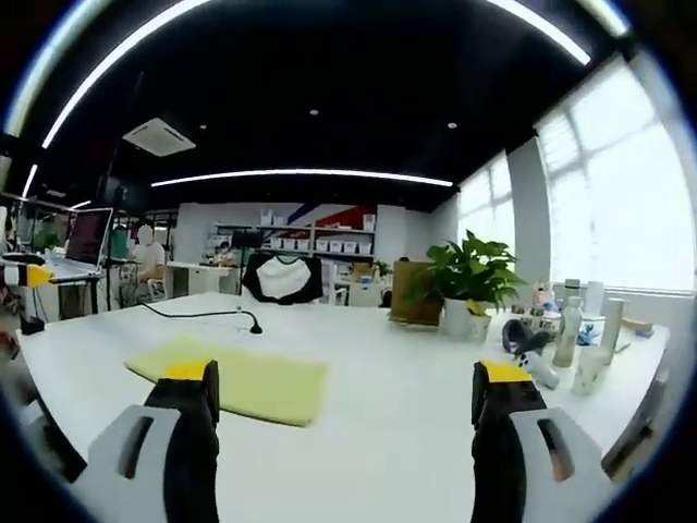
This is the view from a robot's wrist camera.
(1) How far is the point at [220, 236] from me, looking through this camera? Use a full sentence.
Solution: Measured from the camera, the point at [220, 236] is 5395 millimetres away.
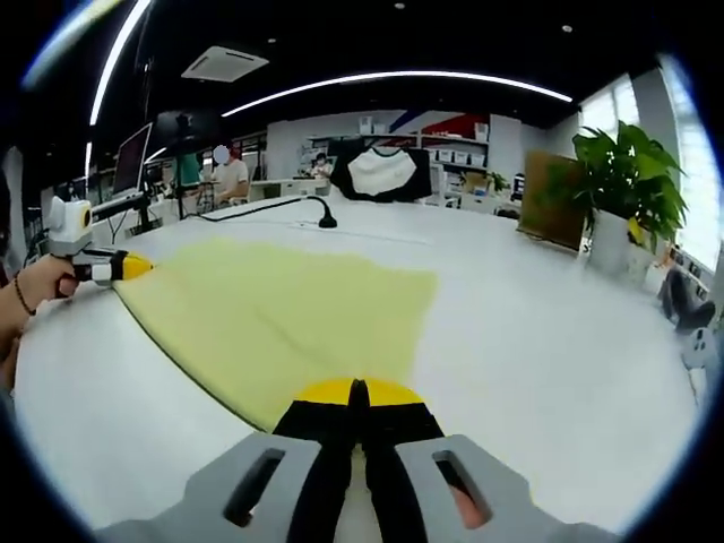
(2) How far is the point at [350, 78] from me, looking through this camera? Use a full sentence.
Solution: Measured from the camera, the point at [350, 78] is 2999 millimetres away.
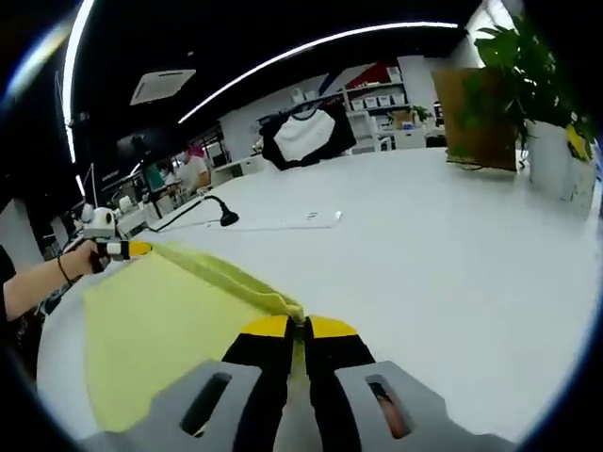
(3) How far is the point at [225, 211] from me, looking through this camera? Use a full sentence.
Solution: Measured from the camera, the point at [225, 211] is 354 millimetres away.
